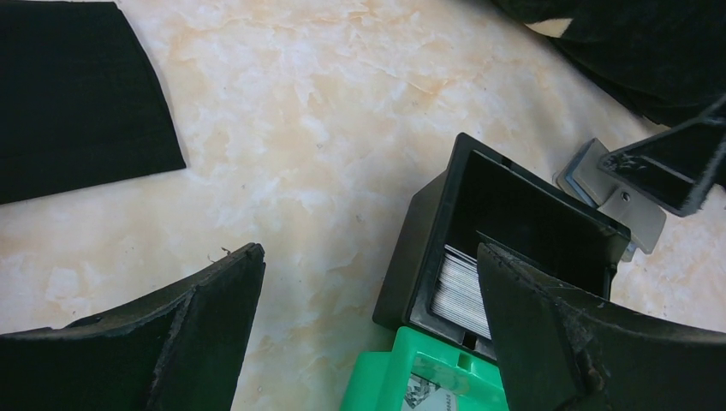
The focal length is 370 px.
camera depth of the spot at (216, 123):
0.25 m.
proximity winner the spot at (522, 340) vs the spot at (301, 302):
The spot at (522, 340).
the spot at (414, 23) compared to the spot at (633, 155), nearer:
The spot at (633, 155).
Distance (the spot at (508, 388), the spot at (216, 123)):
0.23 m.
